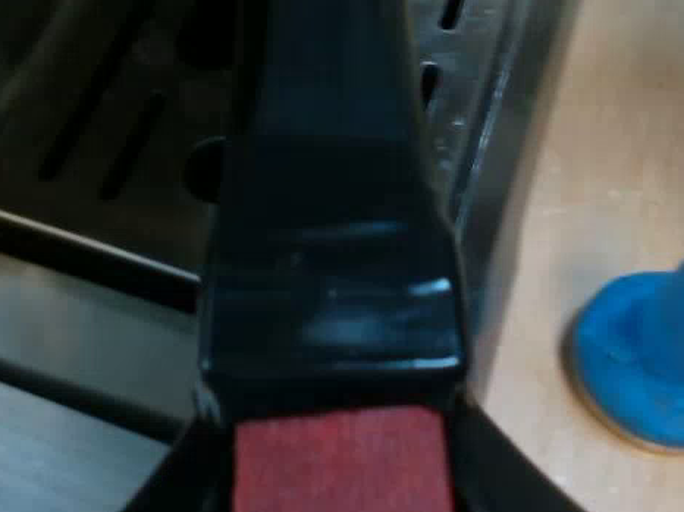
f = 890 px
Q: Which is closer to where the photo was taken from, the light wooden counter near (643,96) or the espresso machine near (489,69)? Answer in a sentence.
A: The nearer to the camera, of the light wooden counter near (643,96) and the espresso machine near (489,69), is the espresso machine.
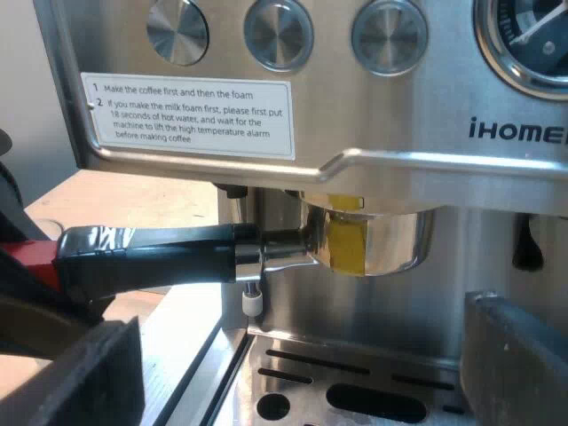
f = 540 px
Q: Which is closer to where the photo was taken from, the espresso machine near (426,133) or the spot at pixel (407,219)? Answer in a sentence.
A: The nearer to the camera, of the espresso machine near (426,133) and the spot at pixel (407,219), is the espresso machine near (426,133).
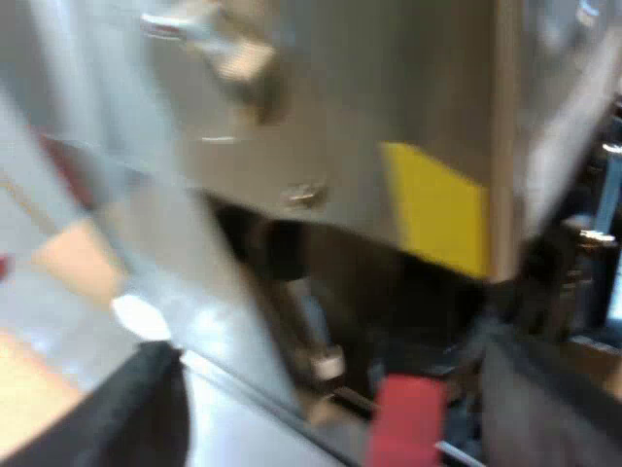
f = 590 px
Q: Which is closer to where the photo was taken from, the spot at pixel (485,120) or the espresso machine near (321,117)? Answer in a sentence.
A: The nearer to the camera, of the spot at pixel (485,120) and the espresso machine near (321,117), is the spot at pixel (485,120).
